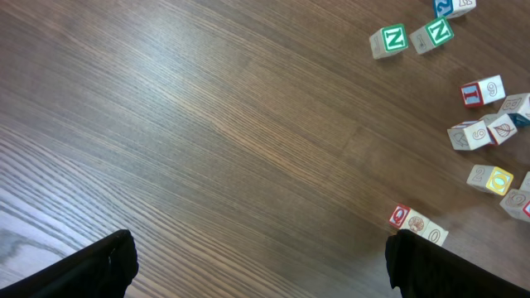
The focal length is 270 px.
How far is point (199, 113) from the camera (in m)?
0.334
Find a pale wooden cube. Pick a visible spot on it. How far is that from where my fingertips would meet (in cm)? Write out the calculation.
Where the fingertips would meet: pixel (262, 244), depth: about 9.5 cm
Pale wooden cube: pixel (469, 137), depth: about 33.3 cm
Ahead = object depth - fingertip depth = 33.3 - 9.5 = 23.8 cm
Right of the fingertips: about 25.8 cm
Down from the fingertips: about -4.8 cm
Distance = sqrt(ahead^2 + right^2 + down^2) = sqrt(23.8^2 + 25.8^2 + (-4.8)^2) = 35.4 cm
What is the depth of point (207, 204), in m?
0.338
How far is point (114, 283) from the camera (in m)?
0.084
